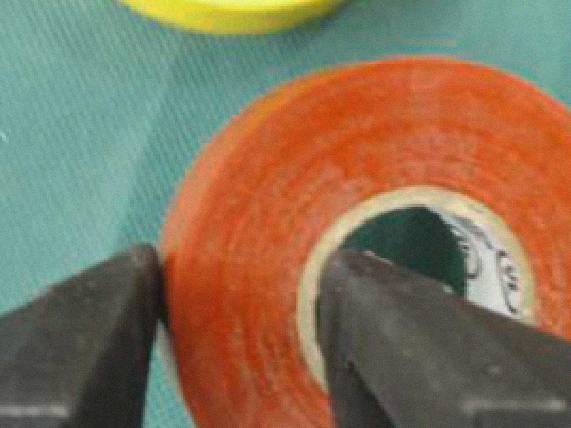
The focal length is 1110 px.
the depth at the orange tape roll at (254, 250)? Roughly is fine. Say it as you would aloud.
Fifteen centimetres.

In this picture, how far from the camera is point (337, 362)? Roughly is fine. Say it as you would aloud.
Fourteen centimetres.

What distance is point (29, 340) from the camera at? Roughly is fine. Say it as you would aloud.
Eleven centimetres.

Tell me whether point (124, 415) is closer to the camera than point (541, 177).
Yes.

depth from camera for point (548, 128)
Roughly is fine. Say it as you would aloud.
Sixteen centimetres.

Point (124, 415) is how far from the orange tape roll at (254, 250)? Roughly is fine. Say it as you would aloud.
Three centimetres.

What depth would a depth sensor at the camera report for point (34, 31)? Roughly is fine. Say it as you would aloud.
Nineteen centimetres.

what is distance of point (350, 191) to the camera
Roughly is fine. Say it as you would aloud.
Sixteen centimetres.

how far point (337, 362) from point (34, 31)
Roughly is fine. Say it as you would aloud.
Nine centimetres.

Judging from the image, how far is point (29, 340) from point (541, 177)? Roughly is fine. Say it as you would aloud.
Eight centimetres.

